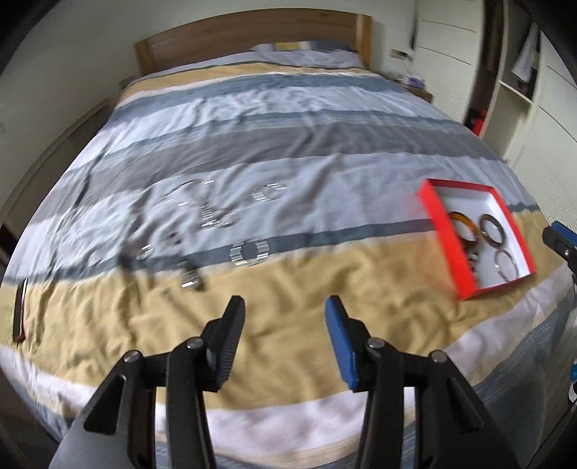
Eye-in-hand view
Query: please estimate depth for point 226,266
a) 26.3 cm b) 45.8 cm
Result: a
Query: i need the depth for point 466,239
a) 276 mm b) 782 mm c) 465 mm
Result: a
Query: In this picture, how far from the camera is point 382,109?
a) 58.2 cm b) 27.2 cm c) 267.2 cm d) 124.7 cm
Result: a
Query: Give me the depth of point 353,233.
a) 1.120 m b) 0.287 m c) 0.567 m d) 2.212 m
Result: b
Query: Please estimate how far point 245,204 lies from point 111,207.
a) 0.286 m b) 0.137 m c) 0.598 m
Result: a
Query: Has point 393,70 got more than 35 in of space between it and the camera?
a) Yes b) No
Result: a
